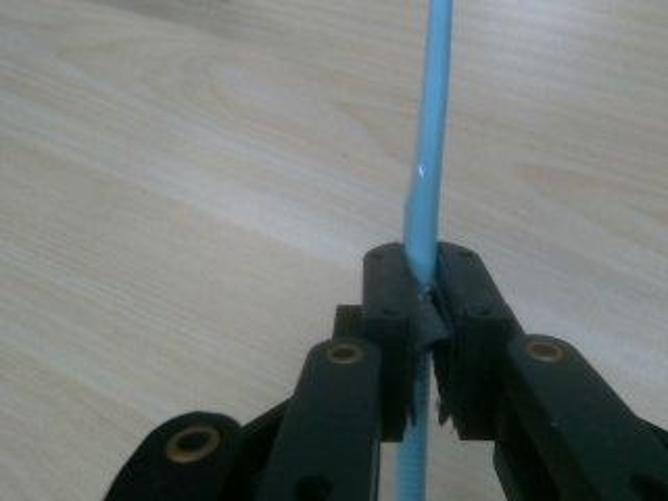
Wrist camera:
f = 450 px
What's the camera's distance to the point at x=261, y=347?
17.3cm
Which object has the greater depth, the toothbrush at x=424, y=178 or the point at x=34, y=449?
the point at x=34, y=449
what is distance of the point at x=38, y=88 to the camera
24.4cm
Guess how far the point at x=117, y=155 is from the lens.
21.9cm
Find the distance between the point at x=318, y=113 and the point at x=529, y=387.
17.0cm
